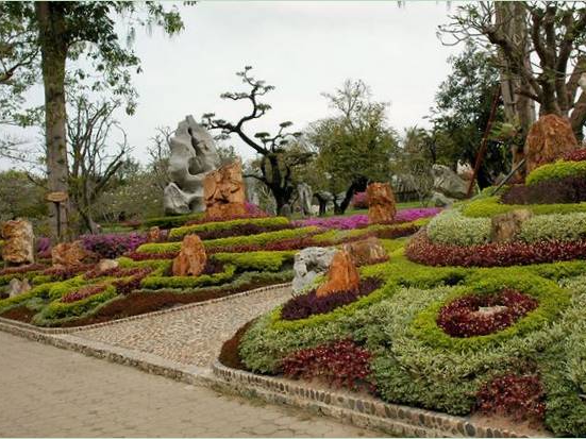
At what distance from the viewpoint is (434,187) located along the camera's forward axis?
3391 centimetres

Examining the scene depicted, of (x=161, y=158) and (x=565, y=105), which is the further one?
(x=161, y=158)

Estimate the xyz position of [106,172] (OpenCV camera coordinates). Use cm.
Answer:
(-794, -200, 2783)

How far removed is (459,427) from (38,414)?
4346 millimetres

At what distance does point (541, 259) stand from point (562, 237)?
487mm

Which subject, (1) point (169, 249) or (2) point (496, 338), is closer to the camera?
(2) point (496, 338)

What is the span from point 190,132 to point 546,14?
63.1 ft

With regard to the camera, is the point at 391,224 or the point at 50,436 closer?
the point at 50,436

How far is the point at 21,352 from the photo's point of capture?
11.2 m

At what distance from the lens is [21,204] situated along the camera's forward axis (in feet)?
152

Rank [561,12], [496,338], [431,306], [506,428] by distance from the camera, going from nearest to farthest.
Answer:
[506,428] < [496,338] < [431,306] < [561,12]

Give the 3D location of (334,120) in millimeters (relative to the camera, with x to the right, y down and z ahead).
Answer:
(3254, -7749, 50316)

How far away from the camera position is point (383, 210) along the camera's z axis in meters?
20.3

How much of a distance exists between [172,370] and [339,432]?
3203 millimetres

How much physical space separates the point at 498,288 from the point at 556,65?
9253mm

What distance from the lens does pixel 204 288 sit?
13649 mm

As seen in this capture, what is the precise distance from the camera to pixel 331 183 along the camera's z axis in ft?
149

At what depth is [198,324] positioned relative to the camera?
11.0 m

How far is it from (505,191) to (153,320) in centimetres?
680

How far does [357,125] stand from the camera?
46192 mm

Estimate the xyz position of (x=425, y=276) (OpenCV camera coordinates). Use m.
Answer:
(1.58, 0.68, 7.60)

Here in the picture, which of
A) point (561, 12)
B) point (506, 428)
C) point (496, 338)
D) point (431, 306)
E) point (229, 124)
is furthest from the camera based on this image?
point (229, 124)

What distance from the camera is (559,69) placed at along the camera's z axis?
14.0 metres
